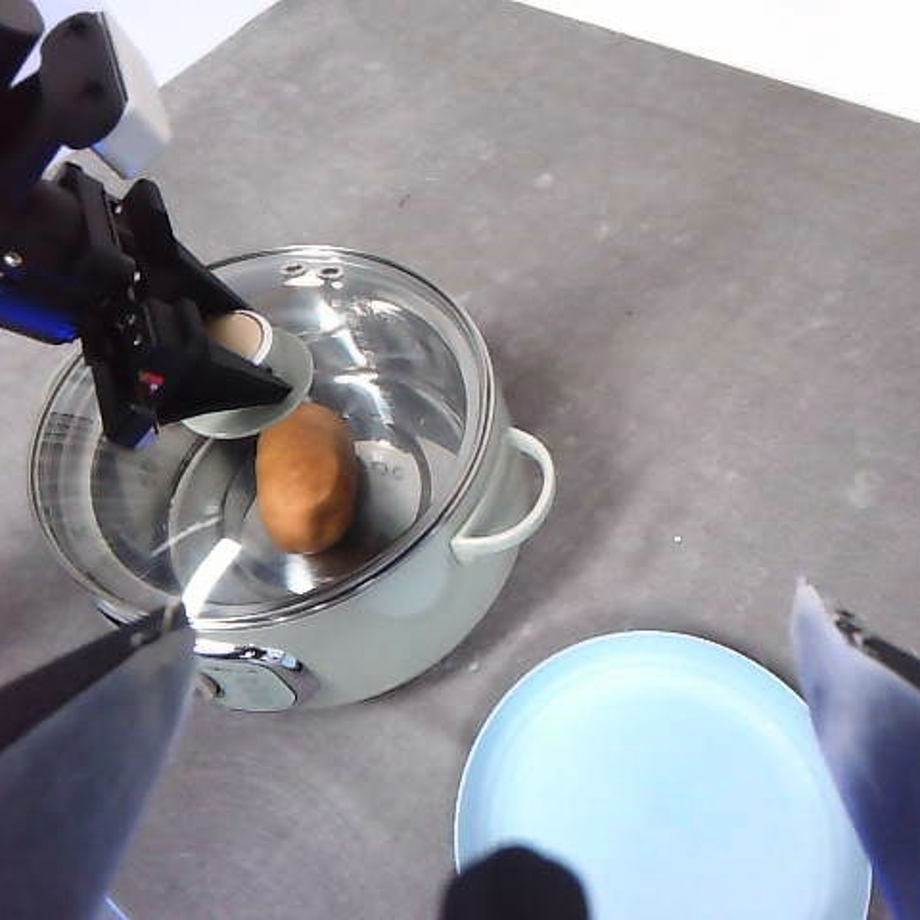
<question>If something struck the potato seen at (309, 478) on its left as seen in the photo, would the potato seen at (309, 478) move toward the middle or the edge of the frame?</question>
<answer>The middle</answer>
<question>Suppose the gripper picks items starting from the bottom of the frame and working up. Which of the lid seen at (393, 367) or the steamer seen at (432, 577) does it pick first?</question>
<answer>The steamer</answer>
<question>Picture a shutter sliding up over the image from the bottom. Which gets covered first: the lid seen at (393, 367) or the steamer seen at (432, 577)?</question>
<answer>The steamer</answer>
